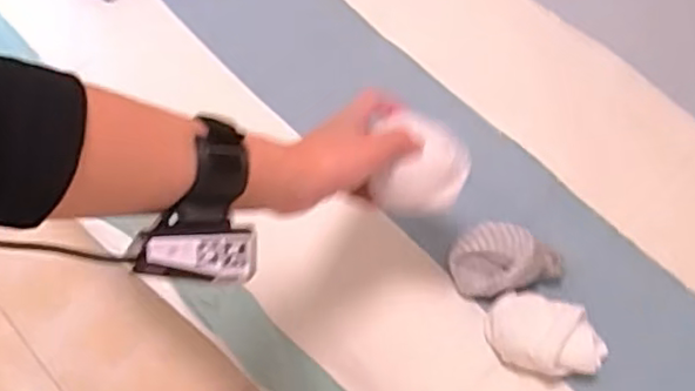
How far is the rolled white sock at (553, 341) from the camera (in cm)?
62.6
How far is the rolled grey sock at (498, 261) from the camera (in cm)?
65.3
